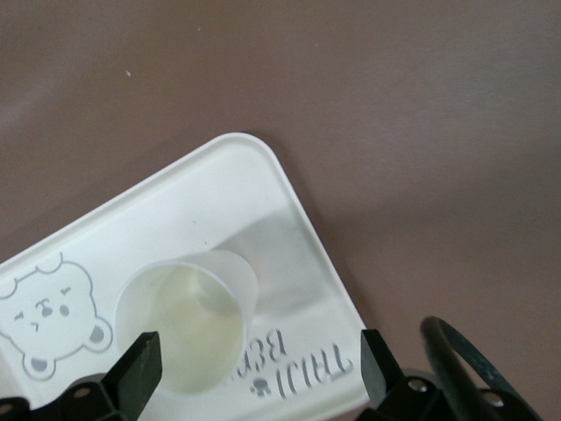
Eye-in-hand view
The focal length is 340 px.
- the tray at pixel (x=289, y=219) depth (from camera): 25.3 centimetres
- viewer distance to the cup at pixel (x=189, y=324): 23.9 centimetres
- camera depth of point (x=153, y=124): 26.2 centimetres
- point (x=418, y=210) z-depth: 24.3 centimetres
- point (x=503, y=375) z-depth: 24.6 centimetres
- depth of point (x=283, y=72): 24.7 centimetres
